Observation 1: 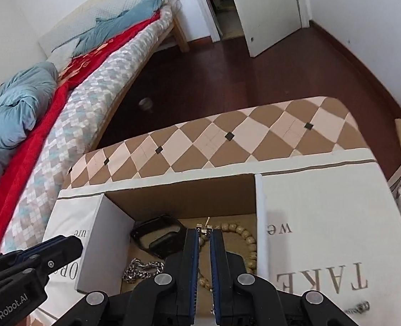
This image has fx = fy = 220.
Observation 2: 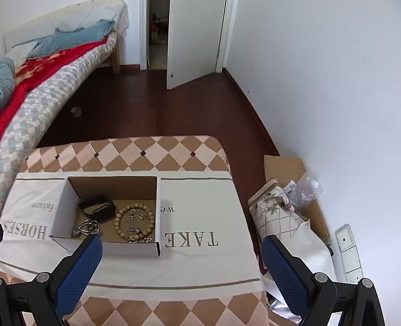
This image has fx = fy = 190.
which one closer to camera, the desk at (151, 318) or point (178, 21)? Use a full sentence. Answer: In the depth comparison of the desk at (151, 318) and point (178, 21), the closer one is the desk at (151, 318).
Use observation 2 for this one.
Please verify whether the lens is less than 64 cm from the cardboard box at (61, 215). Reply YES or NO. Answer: YES
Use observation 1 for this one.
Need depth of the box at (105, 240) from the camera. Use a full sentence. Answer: Looking through the camera, the box at (105, 240) is about 22.7 cm away.
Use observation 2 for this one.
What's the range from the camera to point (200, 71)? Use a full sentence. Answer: The camera sees point (200, 71) at a depth of 186.5 cm.
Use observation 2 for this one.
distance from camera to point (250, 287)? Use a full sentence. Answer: Along the camera's viewing axis, point (250, 287) is 27.6 cm out.
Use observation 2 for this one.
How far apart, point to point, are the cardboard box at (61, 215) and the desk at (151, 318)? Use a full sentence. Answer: The segment joining the cardboard box at (61, 215) and the desk at (151, 318) has a length of 23.0 cm.
